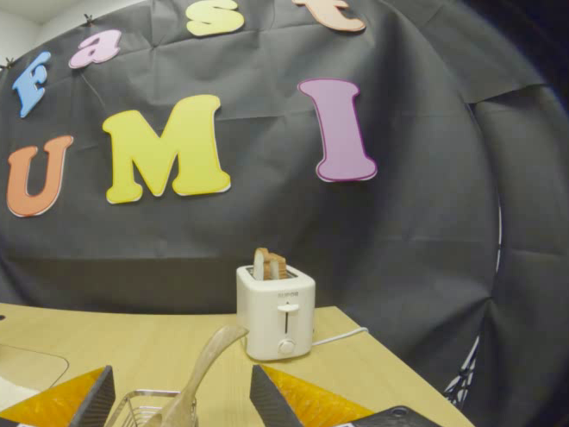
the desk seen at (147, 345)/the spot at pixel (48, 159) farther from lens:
spot at pixel (48, 159)
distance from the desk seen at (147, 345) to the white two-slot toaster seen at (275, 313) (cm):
28.6
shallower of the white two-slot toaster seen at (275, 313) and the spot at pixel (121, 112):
white two-slot toaster seen at (275, 313)
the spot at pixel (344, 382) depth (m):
0.378
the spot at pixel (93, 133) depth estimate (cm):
75.5
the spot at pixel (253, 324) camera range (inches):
17.9
